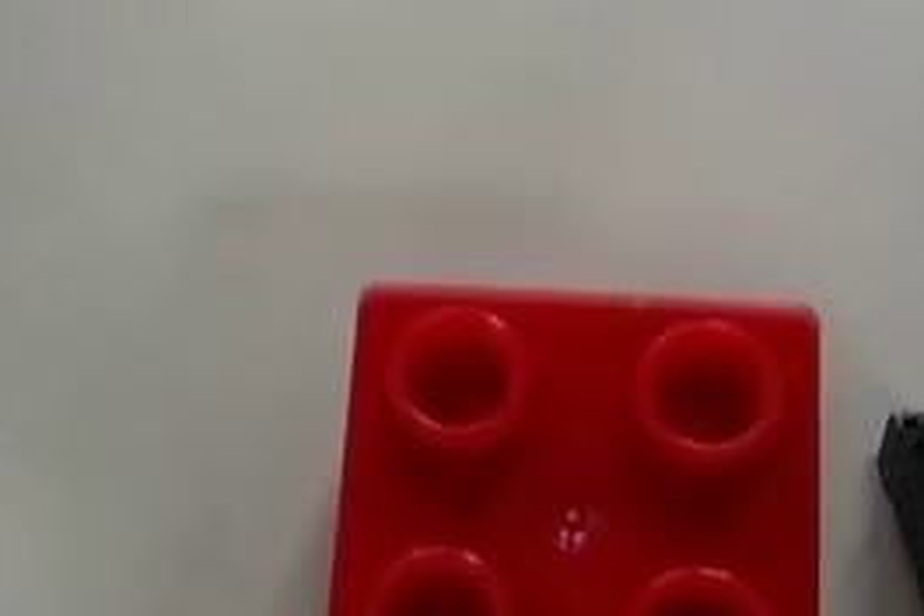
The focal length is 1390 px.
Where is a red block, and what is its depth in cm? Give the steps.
Pixel: (582, 470)
Endpoints: (342, 509), (817, 547)
Size in the image = √((817 - 342)² + (547 - 509)²) = 477 px
Actual size ≈ 3.1 cm
Distance = focal length × actual size / size in the image = 1390 × 3.1 / 477 = 9.0 cm
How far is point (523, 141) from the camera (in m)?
0.118
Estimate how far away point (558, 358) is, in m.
0.094
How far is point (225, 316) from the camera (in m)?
0.119
